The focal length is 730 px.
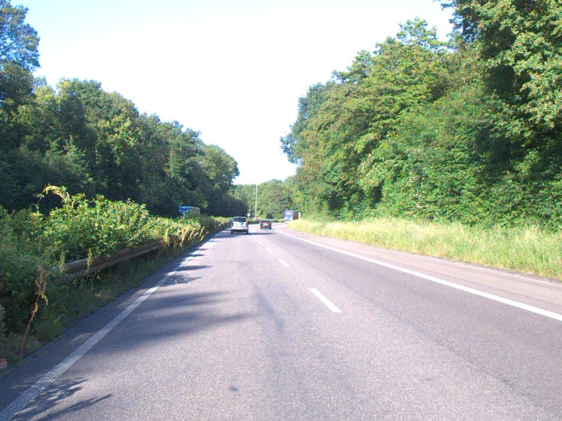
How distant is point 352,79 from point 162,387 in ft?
193

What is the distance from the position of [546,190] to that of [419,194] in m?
19.5

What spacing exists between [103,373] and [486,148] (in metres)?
31.1

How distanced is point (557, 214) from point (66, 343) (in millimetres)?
23556

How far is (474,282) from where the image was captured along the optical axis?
18.3m

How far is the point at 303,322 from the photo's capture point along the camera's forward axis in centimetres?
1096

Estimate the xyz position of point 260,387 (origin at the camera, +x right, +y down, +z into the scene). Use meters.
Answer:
(-0.19, 1.55, 6.68)

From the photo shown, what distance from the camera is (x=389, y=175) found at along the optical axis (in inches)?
2324

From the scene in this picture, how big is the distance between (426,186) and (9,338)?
41439 mm

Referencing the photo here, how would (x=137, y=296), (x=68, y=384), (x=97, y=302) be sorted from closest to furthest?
1. (x=68, y=384)
2. (x=97, y=302)
3. (x=137, y=296)

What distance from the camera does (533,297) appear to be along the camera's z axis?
15.0 m

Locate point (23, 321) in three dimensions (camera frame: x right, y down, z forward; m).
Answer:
(-3.30, 1.35, 9.23)

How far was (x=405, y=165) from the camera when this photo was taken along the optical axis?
174 feet

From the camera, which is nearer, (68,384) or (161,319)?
(68,384)

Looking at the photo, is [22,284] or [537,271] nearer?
[22,284]

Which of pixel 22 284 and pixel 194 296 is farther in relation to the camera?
pixel 194 296

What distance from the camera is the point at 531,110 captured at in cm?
2937

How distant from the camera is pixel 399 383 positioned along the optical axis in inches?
273

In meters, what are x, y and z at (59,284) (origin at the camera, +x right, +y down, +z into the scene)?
(-3.48, 1.11, 11.36)

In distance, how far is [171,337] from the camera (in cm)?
945

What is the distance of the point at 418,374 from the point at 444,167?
33449mm

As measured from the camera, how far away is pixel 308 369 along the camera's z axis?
24.9 ft

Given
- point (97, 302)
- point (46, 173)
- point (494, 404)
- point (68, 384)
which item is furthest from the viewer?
point (46, 173)
